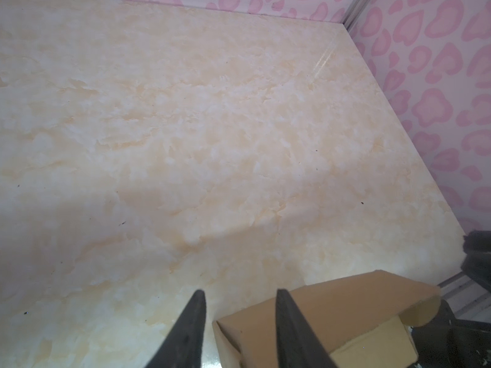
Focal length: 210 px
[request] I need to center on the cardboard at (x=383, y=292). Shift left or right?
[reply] right
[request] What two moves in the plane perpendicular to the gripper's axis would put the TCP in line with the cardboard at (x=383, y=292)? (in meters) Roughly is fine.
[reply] 0.12 right, 0.06 down
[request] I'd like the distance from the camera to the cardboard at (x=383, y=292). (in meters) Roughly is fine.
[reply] 0.17
